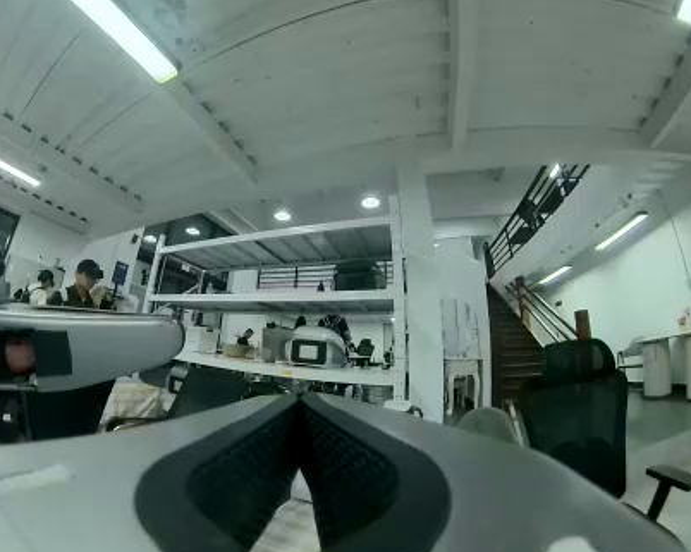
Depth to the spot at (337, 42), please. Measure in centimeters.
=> about 126.8 centimeters
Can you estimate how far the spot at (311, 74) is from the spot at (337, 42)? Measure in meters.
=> about 0.299 meters
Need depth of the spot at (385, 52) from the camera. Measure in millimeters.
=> about 1345 millimeters
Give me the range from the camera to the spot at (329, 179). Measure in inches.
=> about 86.4 inches
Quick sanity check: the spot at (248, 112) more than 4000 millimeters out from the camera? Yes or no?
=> no
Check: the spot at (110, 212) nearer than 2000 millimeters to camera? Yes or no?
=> no
